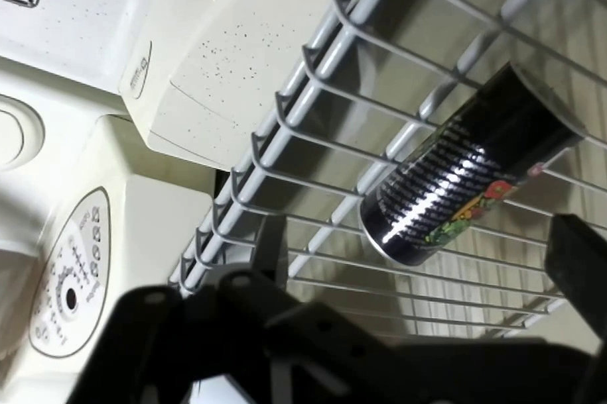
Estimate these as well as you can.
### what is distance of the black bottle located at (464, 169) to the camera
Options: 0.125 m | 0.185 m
0.185 m

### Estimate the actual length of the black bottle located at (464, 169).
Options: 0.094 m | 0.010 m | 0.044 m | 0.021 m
0.094 m

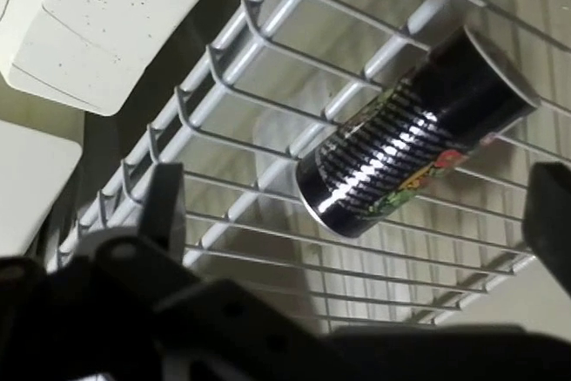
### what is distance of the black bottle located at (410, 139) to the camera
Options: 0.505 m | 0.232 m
0.232 m

